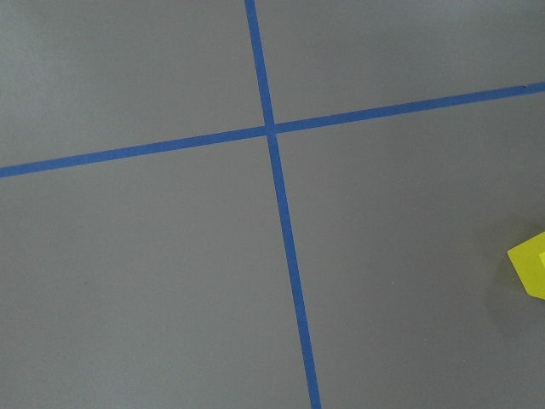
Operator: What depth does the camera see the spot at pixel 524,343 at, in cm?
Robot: 39.7 cm
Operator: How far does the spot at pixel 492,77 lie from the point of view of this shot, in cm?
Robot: 40.8 cm
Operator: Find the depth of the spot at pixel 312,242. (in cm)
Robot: 40.0 cm
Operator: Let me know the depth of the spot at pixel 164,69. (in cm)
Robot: 40.6 cm
